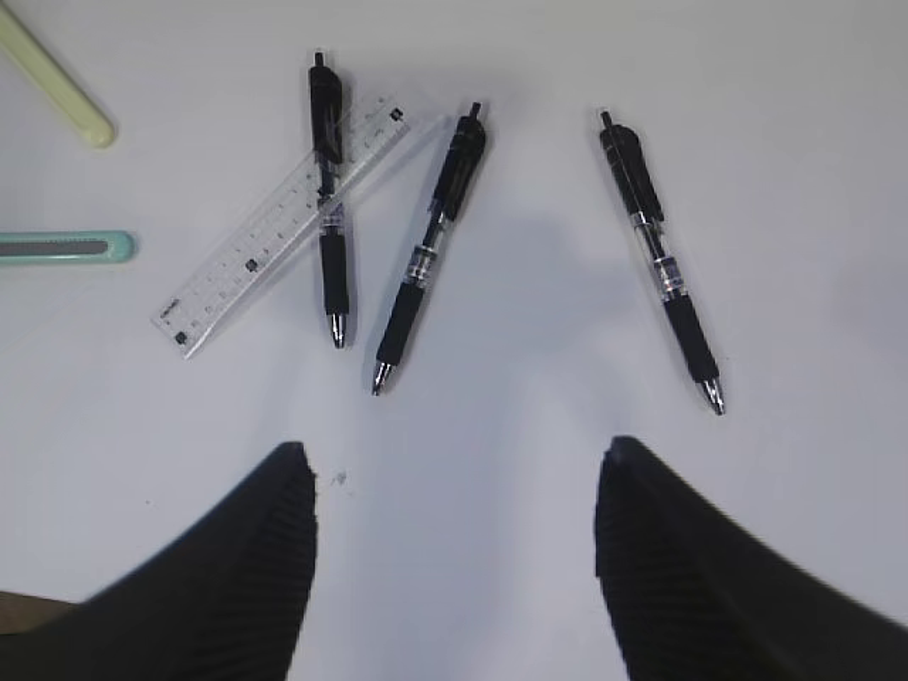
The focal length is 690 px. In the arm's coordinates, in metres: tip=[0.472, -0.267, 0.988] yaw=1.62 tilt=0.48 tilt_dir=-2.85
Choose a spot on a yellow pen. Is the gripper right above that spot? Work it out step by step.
Yellow pen: at (17, 41)
Spot straight below the gripper: (495, 385)
Error right in the image ≈ -0.247 m
Error up in the image ≈ 0.175 m
Image right, in the arm's axes = (cos(yaw), sin(yaw)) = (cos(1.62), sin(1.62)) = (-0.049, 0.999)
Image up, in the arm's axes = (-sin(yaw), cos(yaw)) = (-0.999, -0.049)
Move = error right · image right + error up · image up = -0.247 · (-0.049, 0.999) + 0.175 · (-0.999, -0.049) = (-0.163, -0.255) m
Goal = tip + move = (0.472, -0.267) + (-0.163, -0.255) = (0.309, -0.522) m
Distance to move = √((-0.163)² + (-0.255)²) = 0.303 m
Lined up (within 0.02 m)? 0.303 ≥ 0.02, so no
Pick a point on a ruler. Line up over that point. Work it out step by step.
Ruler: at (281, 223)
Spot straight below the gripper: (495, 385)
Error right in the image ≈ -0.102 m
Error up in the image ≈ 0.077 m
Image right, in the arm's axes = (cos(yaw), sin(yaw)) = (cos(1.62), sin(1.62)) = (-0.049, 0.999)
Image up, in the arm's axes = (-sin(yaw), cos(yaw)) = (-0.999, -0.049)
Move = error right · image right + error up · image up = -0.102 · (-0.049, 0.999) + 0.077 · (-0.999, -0.049) = (-0.072, -0.106) m
Goal = tip + move = (0.472, -0.267) + (-0.072, -0.106) = (0.400, -0.373) m
Distance to move = √((-0.072)² + (-0.106)²) = 0.128 m
Lined up already (within 0.02 m)? 0.128 ≥ 0.02, so no
